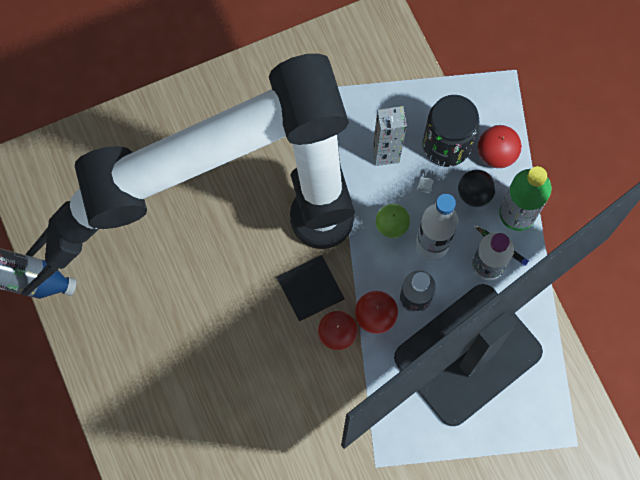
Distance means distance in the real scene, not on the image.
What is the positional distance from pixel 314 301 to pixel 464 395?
30.6cm

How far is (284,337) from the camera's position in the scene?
210.5cm

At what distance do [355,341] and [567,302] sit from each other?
0.95 metres

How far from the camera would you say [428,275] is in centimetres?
204.4

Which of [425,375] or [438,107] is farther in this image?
[438,107]

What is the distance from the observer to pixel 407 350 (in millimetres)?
2089

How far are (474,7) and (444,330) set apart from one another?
1.27 m

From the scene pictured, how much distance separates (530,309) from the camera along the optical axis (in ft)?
6.96

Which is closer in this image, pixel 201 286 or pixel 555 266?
pixel 555 266

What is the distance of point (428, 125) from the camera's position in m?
2.09

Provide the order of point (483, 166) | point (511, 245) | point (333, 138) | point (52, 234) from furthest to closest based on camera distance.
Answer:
point (483, 166)
point (511, 245)
point (52, 234)
point (333, 138)

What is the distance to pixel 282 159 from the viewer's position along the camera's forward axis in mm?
2198

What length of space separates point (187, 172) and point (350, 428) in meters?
0.43

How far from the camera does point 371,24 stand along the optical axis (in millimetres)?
2275

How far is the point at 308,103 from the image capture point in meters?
1.58

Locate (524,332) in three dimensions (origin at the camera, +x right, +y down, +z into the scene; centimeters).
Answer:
(35.5, 16.0, 209.8)

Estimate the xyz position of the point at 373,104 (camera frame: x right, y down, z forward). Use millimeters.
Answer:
(99, -250, 2228)
